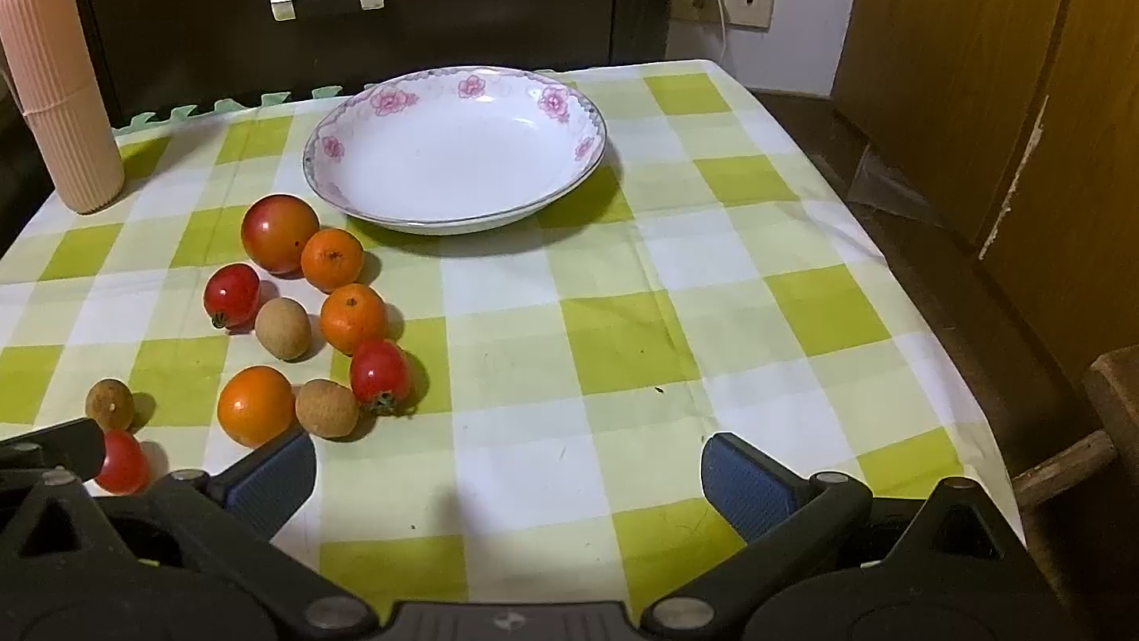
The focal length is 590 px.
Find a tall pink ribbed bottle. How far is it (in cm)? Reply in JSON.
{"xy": [59, 64], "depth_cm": 27.9}
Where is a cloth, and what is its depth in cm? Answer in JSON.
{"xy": [699, 290], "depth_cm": 29.6}
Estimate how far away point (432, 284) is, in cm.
30.6
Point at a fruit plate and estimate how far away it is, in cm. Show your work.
Position in the image: (452, 150)
Endpoints: (303, 163), (606, 137)
Span in the image = sqrt((606 - 303)^2 + (163 - 137)^2) = 304 px
Physical span: about 18.2 cm
Distance from the camera = focal length * physical span / span in the image = 590 * 18.2 / 304 = 35.3 cm
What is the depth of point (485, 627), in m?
0.06
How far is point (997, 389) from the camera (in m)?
0.53
